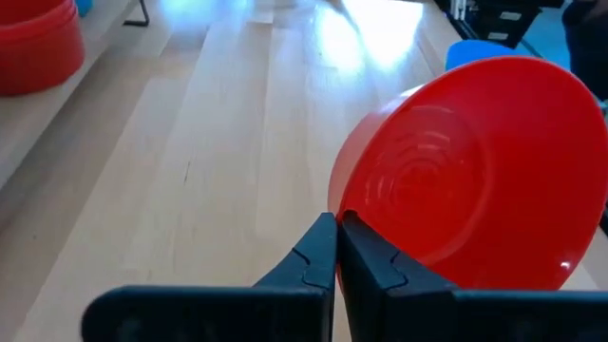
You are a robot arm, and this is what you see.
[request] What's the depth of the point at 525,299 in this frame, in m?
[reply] about 0.034 m
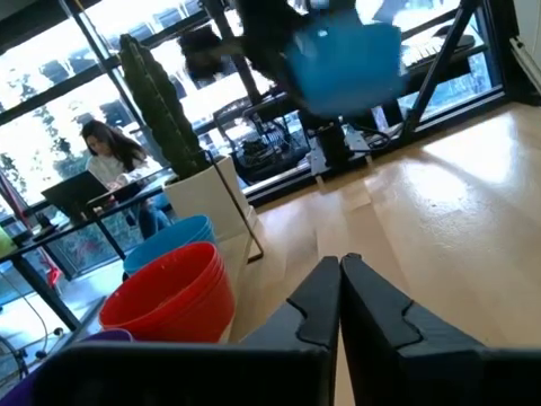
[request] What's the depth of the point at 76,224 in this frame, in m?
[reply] about 2.327 m
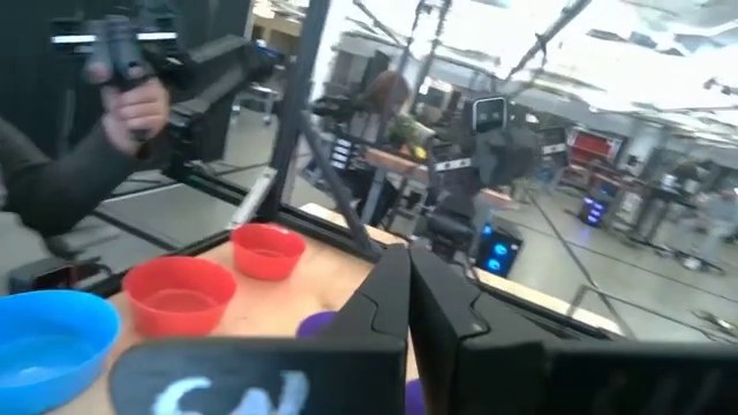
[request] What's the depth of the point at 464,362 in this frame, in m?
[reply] about 0.060 m
